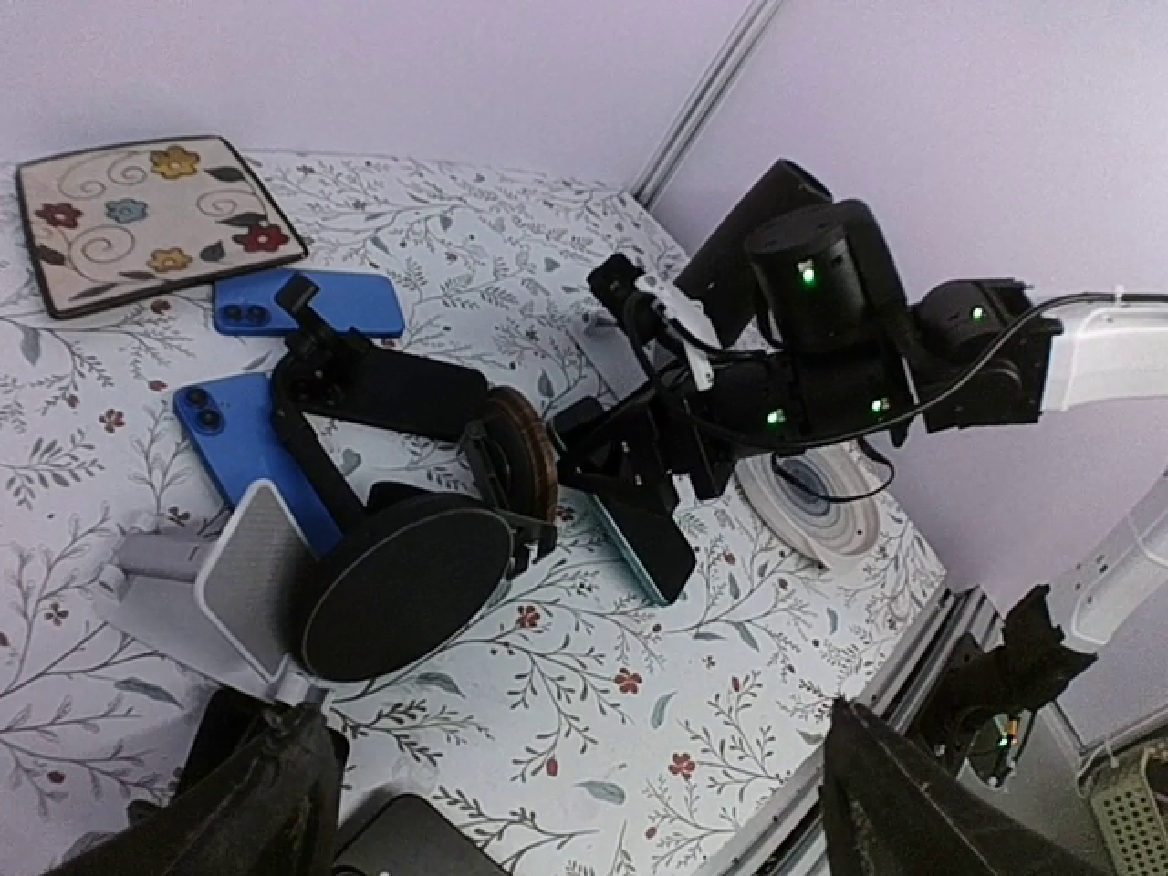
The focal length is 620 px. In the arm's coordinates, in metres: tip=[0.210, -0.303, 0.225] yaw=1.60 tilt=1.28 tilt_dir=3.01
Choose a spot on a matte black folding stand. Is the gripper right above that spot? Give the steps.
Matte black folding stand: pixel (395, 592)
Going straight down, the gripper lands at: (358, 841)
Offset right in the picture ≈ -0.011 m (measured parallel to the ground, though from here the point appears right of the landing spot)
Offset up in the picture ≈ 0.100 m
Picture right, in the arm's axes = (cos(yaw), sin(yaw)) = (cos(1.60), sin(1.60)) = (-0.029, 1.000)
Picture up, in the arm's axes = (-sin(yaw), cos(yaw)) = (-1.000, -0.029)
Move = offset right × picture right + offset up × picture up = -0.011 × (-0.029, 1.000) + 0.100 × (-1.000, -0.029) = (-0.100, -0.014) m
New position = tip + move = (0.210, -0.303) + (-0.100, -0.014) = (0.110, -0.317) m
Length of the move = √((-0.100)² + (-0.014)²) = 0.101 m
Lined up (within 0.02 m)? 0.101 ≥ 0.02, so no
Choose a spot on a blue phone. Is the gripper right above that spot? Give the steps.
Blue phone: pixel (225, 415)
Going straight down, the gripper lands at: (358, 841)
Offset right in the picture ≈ -0.126 m
Offset up in the picture ≈ 0.208 m
Picture right, in the arm's axes = (cos(yaw), sin(yaw)) = (cos(1.60), sin(1.60)) = (-0.029, 1.000)
Picture up, in the arm's axes = (-sin(yaw), cos(yaw)) = (-1.000, -0.029)
Move = offset right × picture right + offset up × picture up = -0.126 × (-0.029, 1.000) + 0.208 × (-1.000, -0.029) = (-0.204, -0.132) m
New position = tip + move = (0.210, -0.303) + (-0.204, -0.132) = (0.006, -0.435) m
Length of the move = √((-0.204)² + (-0.132)²) = 0.243 m
Lined up (within 0.02 m)? 0.243 ≥ 0.02, so no
